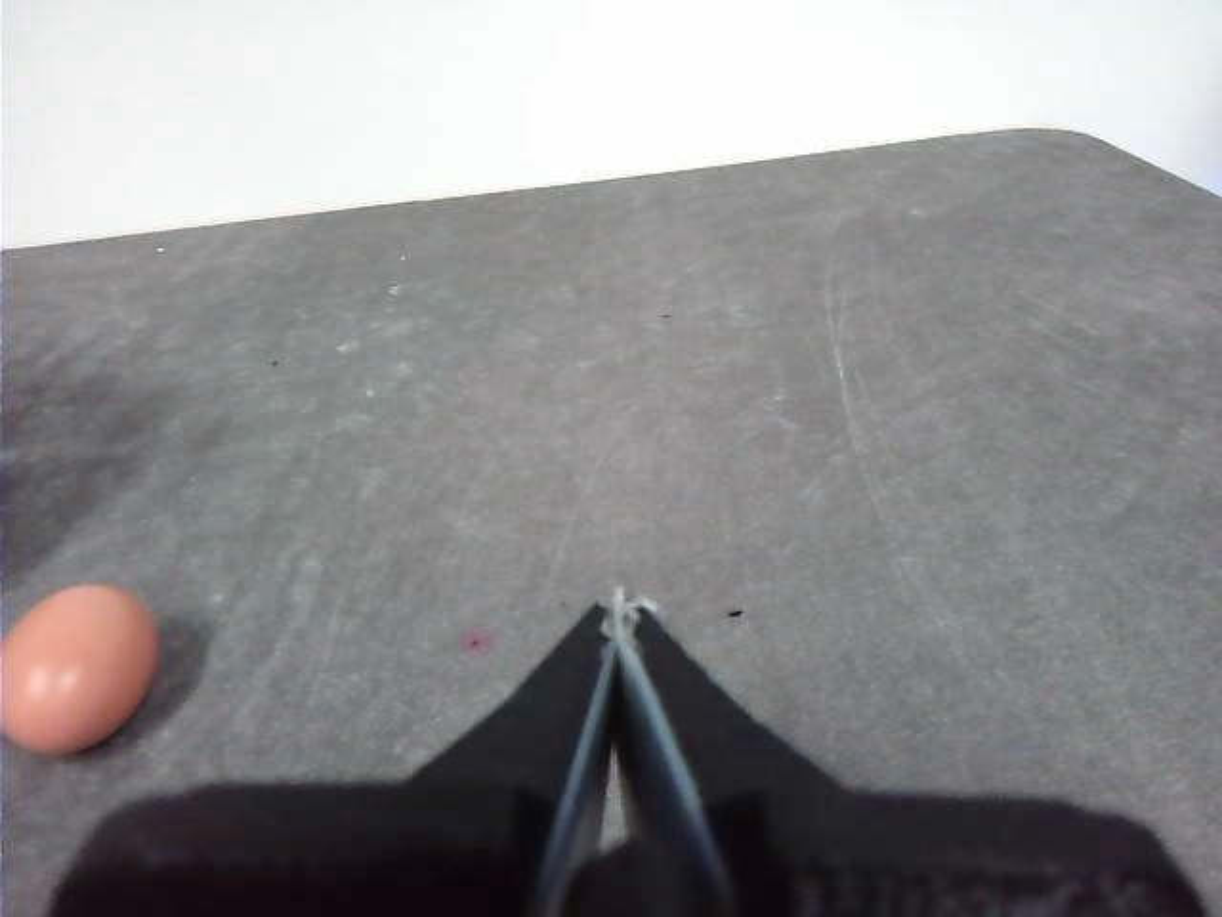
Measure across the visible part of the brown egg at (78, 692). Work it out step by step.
Physical size ≈ 5.2 cm
Endpoints: (78, 587), (78, 749)
Size in the image = 749 − 587 = 162 px
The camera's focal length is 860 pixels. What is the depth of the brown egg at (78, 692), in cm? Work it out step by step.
Depth = focal length × physical size / size in the image = 860 × 5.2 / 162 = 27.6 cm
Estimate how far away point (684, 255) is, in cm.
56.8
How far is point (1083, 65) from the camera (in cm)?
69.2
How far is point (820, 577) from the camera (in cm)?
30.4
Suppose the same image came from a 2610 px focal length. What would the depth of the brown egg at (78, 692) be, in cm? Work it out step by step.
Depth = focal length × physical size / size in the image = 2610 × 5.2 / 162 = 83.8 cm
